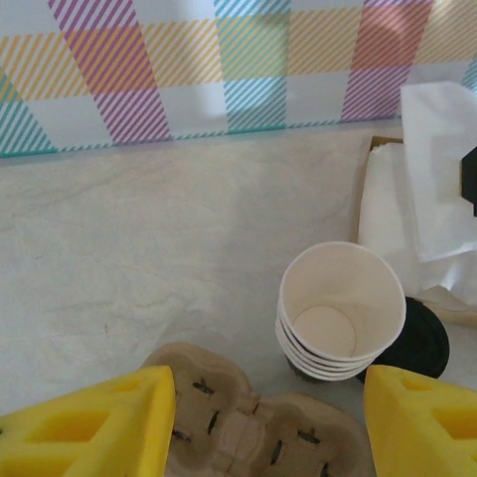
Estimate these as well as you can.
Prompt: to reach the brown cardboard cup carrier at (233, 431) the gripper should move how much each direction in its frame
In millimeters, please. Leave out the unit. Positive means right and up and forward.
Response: [-28, -218, +156]

